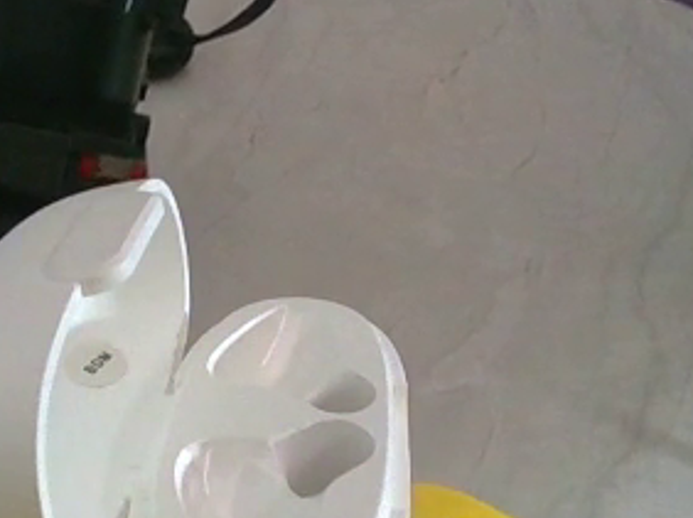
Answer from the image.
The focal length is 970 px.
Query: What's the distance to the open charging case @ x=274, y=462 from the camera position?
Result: around 0.079 metres
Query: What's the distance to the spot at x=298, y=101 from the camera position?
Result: around 0.504 metres
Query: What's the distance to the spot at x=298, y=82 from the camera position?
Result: around 0.516 metres
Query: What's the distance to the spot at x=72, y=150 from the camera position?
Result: around 0.261 metres
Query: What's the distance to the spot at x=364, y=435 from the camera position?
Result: around 0.082 metres
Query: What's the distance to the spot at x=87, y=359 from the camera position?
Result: around 0.090 metres
